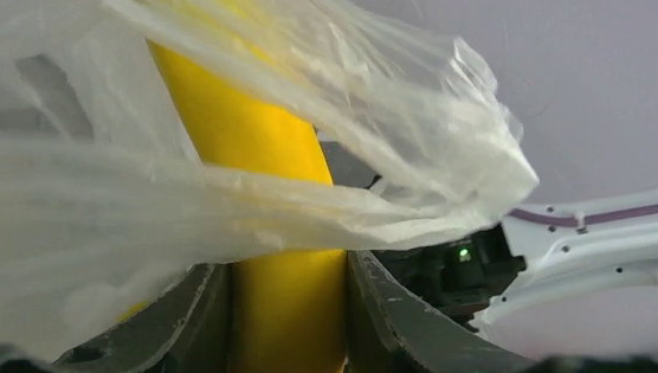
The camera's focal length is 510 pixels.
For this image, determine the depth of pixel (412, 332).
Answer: 8.6cm.
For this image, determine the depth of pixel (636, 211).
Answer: 41.7cm.
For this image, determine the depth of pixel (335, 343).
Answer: 13.3cm.
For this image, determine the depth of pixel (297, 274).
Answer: 12.7cm.
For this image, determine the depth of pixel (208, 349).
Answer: 9.7cm.
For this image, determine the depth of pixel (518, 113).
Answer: 80.7cm.
